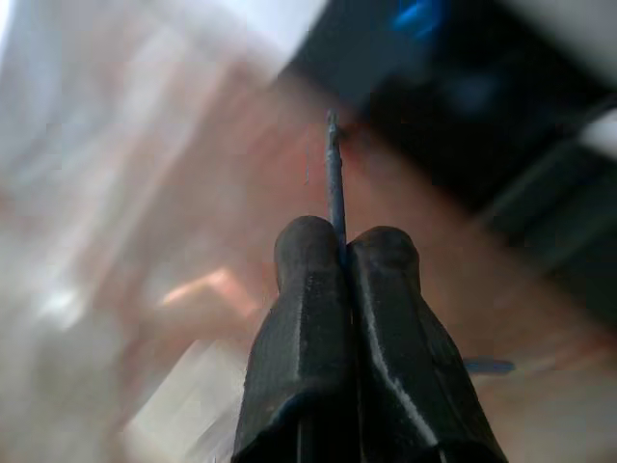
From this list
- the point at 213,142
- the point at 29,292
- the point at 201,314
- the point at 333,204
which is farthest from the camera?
the point at 29,292

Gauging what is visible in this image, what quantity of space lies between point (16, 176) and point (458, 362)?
8.24 inches

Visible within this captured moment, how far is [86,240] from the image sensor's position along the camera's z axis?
18.0 centimetres

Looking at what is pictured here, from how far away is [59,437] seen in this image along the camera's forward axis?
225mm

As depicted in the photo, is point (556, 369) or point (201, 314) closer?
point (556, 369)

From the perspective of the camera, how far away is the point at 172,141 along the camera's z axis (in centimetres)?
15.4

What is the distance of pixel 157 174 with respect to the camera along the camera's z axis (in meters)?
0.160

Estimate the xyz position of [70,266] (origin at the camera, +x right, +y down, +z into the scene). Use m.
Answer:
(-0.117, 0.016, 0.187)

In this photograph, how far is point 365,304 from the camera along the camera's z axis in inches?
2.64

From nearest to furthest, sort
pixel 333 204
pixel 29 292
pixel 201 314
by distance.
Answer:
pixel 333 204 → pixel 201 314 → pixel 29 292

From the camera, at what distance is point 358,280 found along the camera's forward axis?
75mm

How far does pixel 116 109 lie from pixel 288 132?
76 mm

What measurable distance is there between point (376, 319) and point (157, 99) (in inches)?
5.19

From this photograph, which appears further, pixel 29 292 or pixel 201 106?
pixel 29 292

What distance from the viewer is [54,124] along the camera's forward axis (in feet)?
0.553

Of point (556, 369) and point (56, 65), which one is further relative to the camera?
point (56, 65)

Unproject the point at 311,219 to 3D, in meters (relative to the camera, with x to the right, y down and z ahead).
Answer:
(0.000, -0.004, 0.100)

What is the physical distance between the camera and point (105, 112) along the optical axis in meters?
0.160

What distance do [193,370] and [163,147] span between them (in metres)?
0.104

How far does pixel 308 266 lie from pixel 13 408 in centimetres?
25.5

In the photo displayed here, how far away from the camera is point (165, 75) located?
147 millimetres

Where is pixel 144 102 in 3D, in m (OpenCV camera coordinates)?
(-0.067, -0.052, 0.154)

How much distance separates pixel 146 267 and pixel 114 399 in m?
0.083
